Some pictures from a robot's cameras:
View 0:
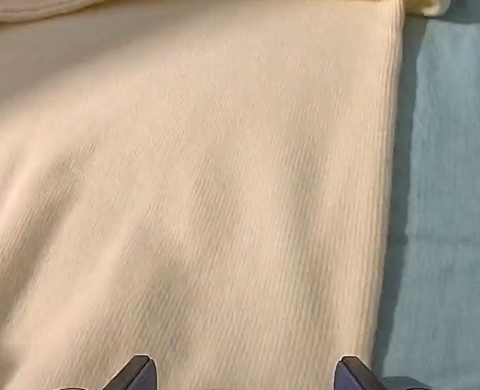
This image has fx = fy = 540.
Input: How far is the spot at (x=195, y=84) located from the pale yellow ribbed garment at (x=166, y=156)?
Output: Around 48 mm
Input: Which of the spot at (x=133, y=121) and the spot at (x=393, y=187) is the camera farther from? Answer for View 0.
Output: The spot at (x=133, y=121)
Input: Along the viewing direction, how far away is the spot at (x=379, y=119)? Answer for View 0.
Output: Around 209 mm
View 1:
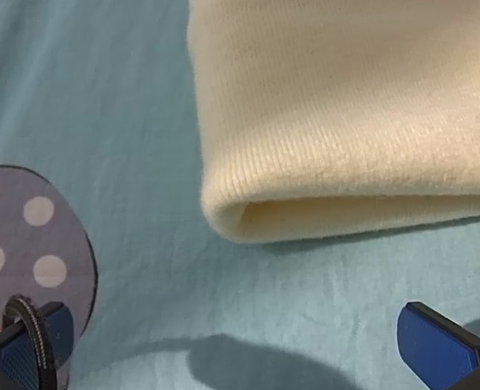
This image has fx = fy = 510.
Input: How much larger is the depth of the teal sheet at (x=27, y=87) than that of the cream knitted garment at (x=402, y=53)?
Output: Around 63 mm
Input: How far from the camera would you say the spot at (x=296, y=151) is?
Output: Around 168 mm
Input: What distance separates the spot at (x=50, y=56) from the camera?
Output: Around 269 mm
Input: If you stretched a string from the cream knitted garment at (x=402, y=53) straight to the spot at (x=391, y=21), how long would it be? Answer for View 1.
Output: Around 16 mm
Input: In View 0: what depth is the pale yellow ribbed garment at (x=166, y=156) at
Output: Around 217 mm
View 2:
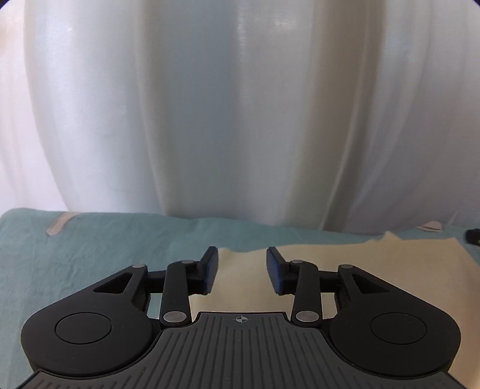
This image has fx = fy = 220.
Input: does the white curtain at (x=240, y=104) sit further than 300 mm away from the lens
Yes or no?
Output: No
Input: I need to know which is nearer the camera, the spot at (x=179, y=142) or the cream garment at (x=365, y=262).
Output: The cream garment at (x=365, y=262)
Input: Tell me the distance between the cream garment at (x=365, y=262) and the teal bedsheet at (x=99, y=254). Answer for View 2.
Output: Around 316 mm
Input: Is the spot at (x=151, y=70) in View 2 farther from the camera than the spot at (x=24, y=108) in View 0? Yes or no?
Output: No
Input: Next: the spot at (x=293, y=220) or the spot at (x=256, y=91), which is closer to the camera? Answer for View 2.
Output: The spot at (x=256, y=91)
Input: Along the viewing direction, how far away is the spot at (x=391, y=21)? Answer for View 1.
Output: Around 200 mm
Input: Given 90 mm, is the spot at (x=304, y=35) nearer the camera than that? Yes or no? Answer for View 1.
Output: No
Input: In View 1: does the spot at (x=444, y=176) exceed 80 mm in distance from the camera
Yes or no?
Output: Yes
